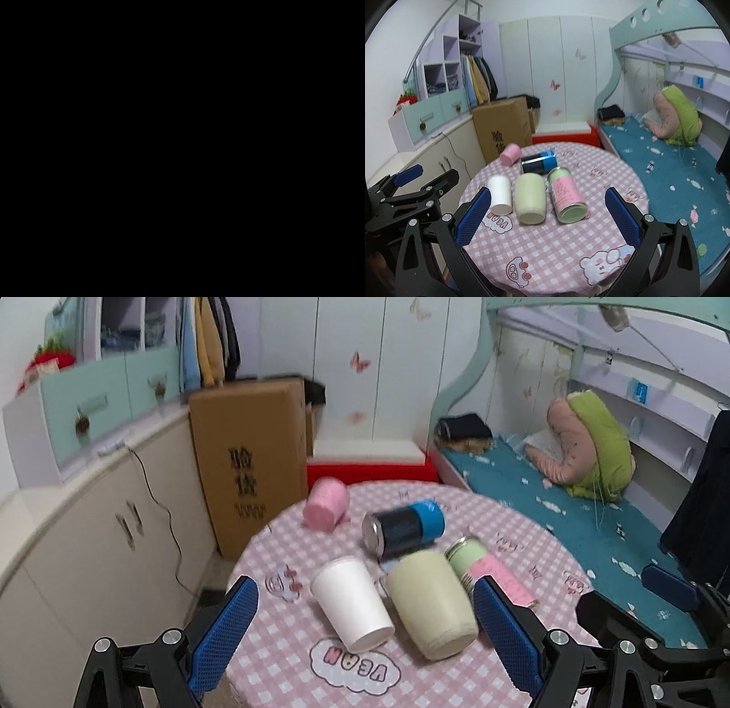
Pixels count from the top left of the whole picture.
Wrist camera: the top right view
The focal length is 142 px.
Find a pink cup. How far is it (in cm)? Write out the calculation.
Pixel: (510, 154)
Opposite edges: (502, 164), (519, 146)
Size in the image = sqrt((519 - 502)^2 + (164 - 146)^2) = 25 px
Physical size ≈ 9.4 cm
Depth = focal length * physical size / size in the image = 142 * 9.4 / 25 = 53.4 cm
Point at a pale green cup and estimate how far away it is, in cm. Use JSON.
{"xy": [530, 200], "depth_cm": 27.9}
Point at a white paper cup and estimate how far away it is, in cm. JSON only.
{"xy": [500, 197], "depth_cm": 31.3}
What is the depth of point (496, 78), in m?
1.536
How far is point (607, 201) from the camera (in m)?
0.105
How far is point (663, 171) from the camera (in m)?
0.728
